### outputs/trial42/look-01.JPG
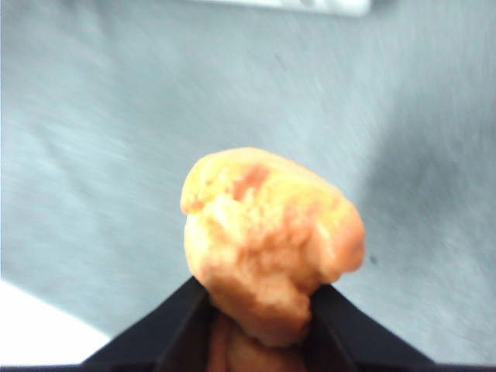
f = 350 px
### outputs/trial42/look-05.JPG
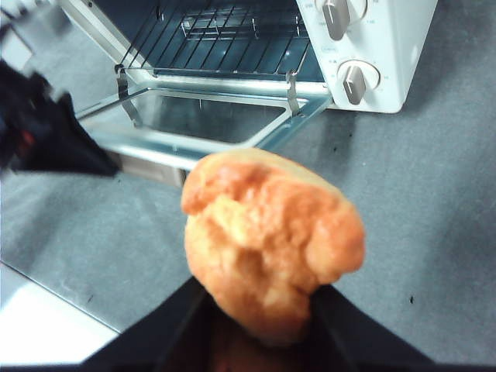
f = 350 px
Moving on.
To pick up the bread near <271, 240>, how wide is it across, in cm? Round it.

5 cm.

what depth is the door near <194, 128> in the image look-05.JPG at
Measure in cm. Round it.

48 cm.

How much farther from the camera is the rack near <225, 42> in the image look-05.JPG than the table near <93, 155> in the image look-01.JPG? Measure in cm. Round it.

16 cm.

